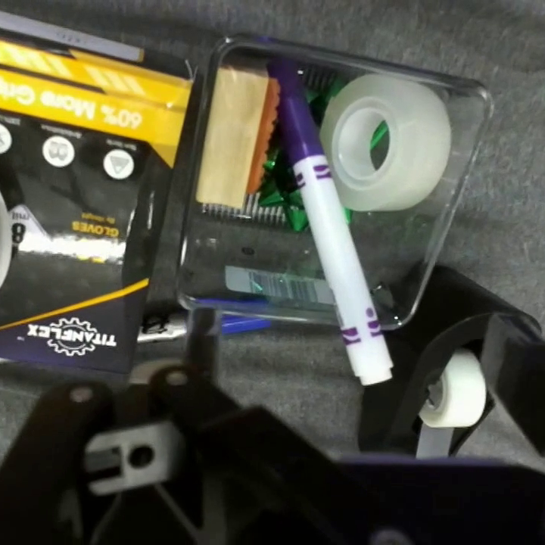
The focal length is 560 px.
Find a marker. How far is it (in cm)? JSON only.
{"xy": [337, 242], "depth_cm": 22.1}
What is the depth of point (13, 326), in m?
0.231
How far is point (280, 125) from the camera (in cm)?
23.6
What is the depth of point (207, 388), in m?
0.116
